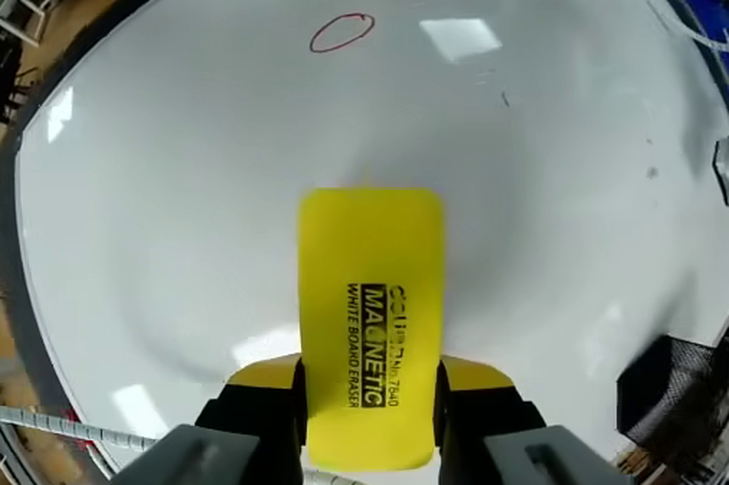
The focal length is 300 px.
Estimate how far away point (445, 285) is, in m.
0.157
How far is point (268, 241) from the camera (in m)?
0.157
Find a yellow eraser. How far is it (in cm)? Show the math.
Location: (370, 242)
Endpoints: (301, 328), (441, 328)
Size in the image = 441 - 301 = 140 px
True size ≈ 4.4 cm
Distance from the camera = focal length · true size / size in the image = 300 · 4.4 / 140 = 9.4 cm
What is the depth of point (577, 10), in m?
0.164
